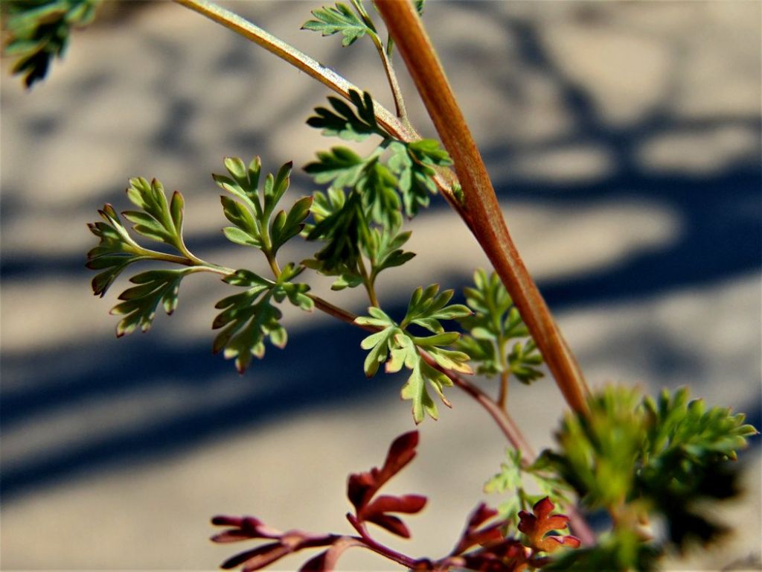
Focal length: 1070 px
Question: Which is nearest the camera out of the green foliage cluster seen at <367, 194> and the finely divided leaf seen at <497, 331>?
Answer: The green foliage cluster.

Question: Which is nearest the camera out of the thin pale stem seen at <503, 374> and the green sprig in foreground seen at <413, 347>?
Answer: The green sprig in foreground.

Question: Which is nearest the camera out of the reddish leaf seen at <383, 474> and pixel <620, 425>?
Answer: Pixel <620, 425>.

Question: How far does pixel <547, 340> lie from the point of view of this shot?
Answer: 13.0 cm.

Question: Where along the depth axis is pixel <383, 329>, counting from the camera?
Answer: 14.0 cm.

